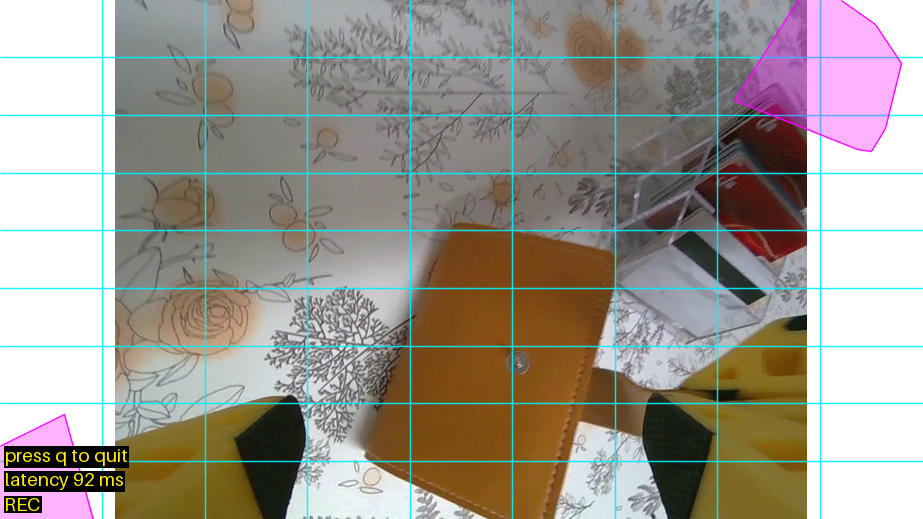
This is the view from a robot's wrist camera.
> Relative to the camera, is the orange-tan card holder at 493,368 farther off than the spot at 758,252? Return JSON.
{"value": false}
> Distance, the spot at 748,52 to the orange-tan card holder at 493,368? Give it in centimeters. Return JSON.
{"value_cm": 40}
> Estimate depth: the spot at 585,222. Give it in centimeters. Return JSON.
{"value_cm": 25}
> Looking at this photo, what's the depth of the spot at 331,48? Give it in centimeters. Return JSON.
{"value_cm": 18}
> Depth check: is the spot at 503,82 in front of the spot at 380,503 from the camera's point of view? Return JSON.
{"value": false}
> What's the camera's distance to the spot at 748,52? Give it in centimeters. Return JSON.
{"value_cm": 37}
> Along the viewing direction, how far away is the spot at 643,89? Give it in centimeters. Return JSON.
{"value_cm": 29}
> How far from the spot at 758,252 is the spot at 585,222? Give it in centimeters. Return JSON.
{"value_cm": 11}
